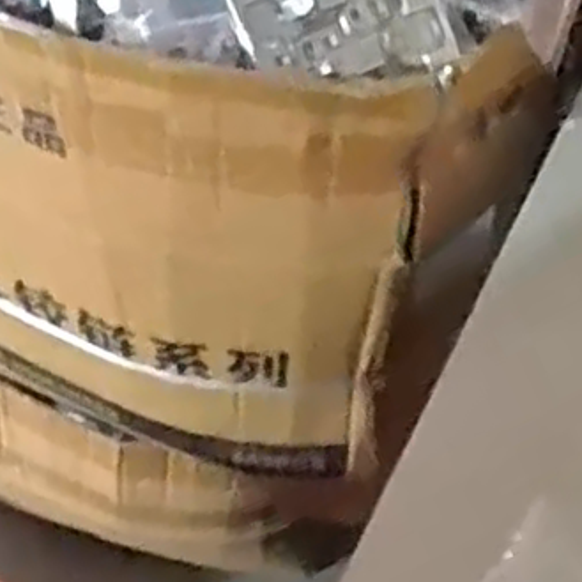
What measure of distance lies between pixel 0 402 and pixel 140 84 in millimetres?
529

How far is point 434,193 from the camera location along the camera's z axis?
0.75 metres

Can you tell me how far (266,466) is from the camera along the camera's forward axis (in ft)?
3.19

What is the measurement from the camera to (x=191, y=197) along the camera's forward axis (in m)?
0.73

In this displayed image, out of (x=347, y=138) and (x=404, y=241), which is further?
(x=404, y=241)

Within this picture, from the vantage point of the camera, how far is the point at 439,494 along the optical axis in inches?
22.85

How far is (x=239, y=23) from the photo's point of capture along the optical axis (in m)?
0.66

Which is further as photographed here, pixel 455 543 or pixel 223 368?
pixel 223 368

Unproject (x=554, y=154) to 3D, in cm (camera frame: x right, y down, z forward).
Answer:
(16.3, -8.4, 71.9)

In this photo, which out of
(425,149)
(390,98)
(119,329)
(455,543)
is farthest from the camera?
(119,329)

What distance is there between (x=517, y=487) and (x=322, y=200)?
0.757ft

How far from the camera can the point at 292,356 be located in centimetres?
84.9

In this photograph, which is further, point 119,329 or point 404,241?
point 119,329

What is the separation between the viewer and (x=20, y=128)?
28.12 inches

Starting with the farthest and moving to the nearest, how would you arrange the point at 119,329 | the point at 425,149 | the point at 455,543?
1. the point at 119,329
2. the point at 425,149
3. the point at 455,543

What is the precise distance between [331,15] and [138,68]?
0.373 ft

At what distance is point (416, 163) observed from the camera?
72.3cm

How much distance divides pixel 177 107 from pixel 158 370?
0.916 ft

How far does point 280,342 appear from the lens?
840mm

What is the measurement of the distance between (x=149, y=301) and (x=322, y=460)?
228 mm

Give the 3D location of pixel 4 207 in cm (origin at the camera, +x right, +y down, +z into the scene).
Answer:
(-19.7, -5.7, 79.9)

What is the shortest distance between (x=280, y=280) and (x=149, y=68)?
0.20 metres

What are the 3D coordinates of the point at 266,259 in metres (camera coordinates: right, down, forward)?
(-0.017, -0.021, 0.774)
